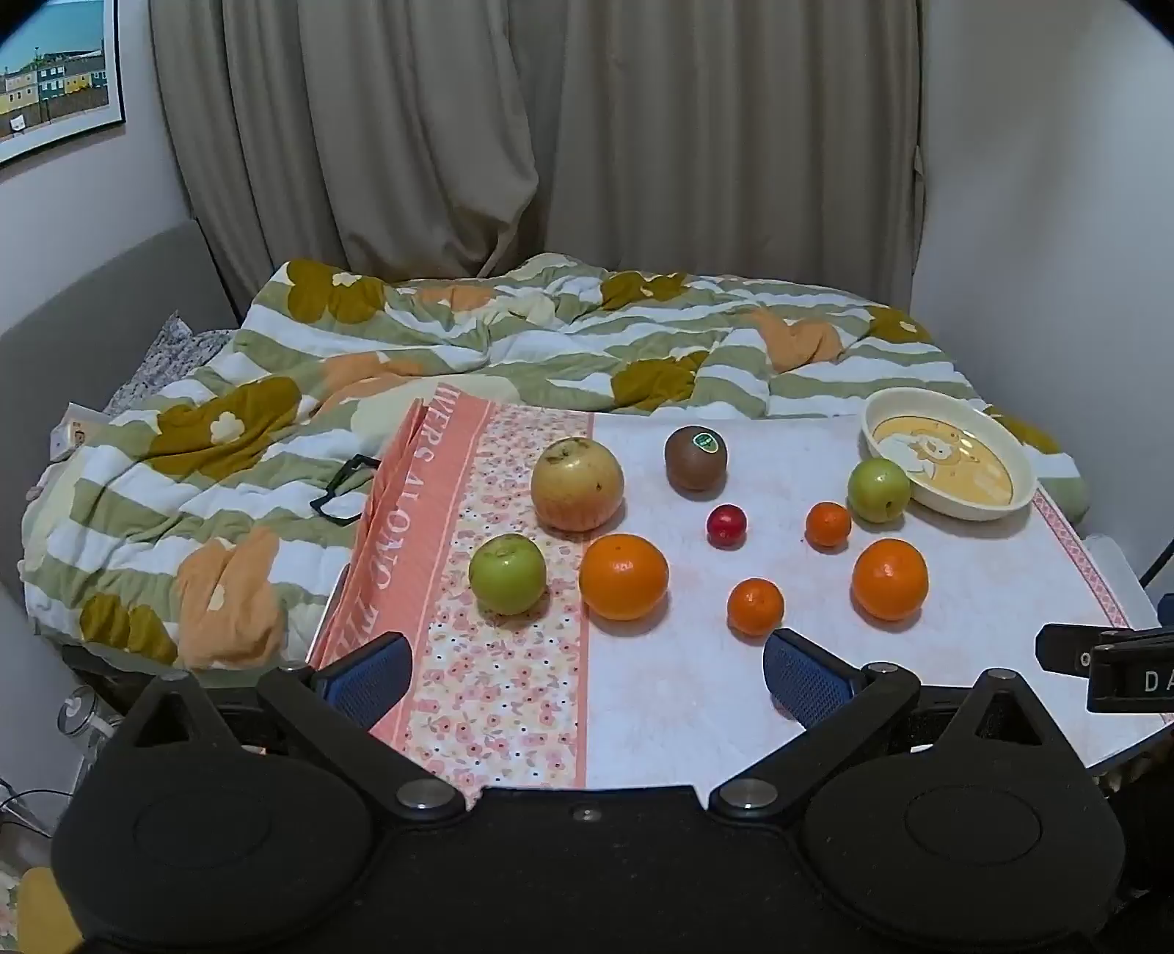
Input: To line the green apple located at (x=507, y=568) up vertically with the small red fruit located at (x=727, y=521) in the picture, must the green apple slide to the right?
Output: yes
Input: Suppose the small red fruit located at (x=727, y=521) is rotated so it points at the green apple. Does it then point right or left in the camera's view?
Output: left
